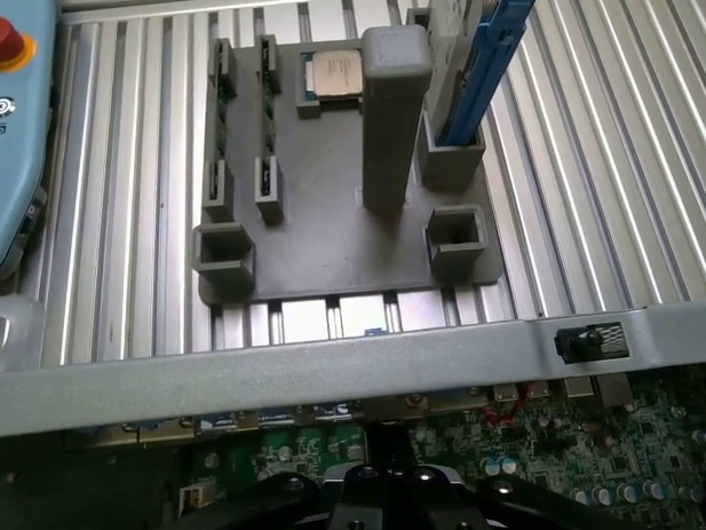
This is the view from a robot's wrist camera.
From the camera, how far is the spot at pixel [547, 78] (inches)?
14.7 in
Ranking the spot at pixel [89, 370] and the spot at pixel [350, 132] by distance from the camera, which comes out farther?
the spot at pixel [350, 132]
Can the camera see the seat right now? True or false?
false
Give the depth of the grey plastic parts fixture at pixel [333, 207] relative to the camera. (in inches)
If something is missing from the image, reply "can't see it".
12.8 in
